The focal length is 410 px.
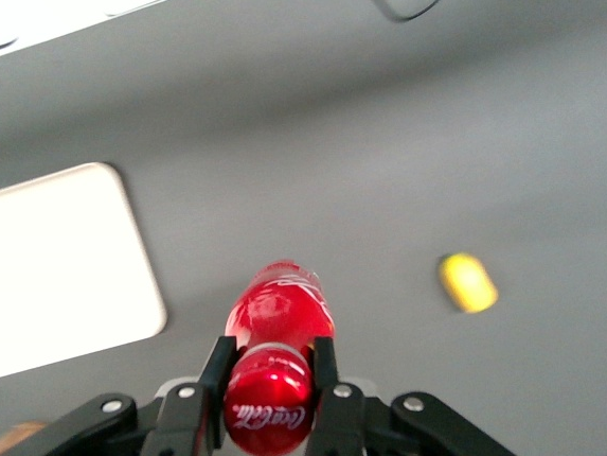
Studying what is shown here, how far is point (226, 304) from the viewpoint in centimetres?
59.4

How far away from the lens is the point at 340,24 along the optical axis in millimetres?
536

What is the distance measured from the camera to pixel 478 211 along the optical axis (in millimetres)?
573

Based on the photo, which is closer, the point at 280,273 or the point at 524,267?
the point at 280,273

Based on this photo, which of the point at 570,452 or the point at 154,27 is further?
the point at 570,452

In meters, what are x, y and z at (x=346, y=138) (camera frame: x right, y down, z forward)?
(0.059, -0.123, 0.558)

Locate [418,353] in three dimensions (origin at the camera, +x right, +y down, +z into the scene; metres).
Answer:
(0.169, 0.184, 0.604)

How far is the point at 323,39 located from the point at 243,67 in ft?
0.37

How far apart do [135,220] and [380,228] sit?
0.35 m

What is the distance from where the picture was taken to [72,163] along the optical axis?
1.849 feet

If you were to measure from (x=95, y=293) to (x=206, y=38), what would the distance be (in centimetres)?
39.4

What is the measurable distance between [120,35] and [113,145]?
0.486 ft

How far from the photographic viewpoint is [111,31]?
0.54 metres

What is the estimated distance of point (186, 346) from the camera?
23.76 inches

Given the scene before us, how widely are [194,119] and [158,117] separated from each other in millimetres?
50

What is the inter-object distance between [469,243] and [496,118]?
17.5cm

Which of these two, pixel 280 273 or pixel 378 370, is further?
pixel 378 370

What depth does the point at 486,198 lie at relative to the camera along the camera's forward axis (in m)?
0.57

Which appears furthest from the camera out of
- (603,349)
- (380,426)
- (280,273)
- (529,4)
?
(603,349)

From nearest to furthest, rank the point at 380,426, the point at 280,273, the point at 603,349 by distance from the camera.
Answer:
the point at 380,426 → the point at 280,273 → the point at 603,349

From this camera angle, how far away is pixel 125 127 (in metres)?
0.56

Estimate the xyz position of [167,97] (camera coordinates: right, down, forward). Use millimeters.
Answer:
(-186, -179, 550)

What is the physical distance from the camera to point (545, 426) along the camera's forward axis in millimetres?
621
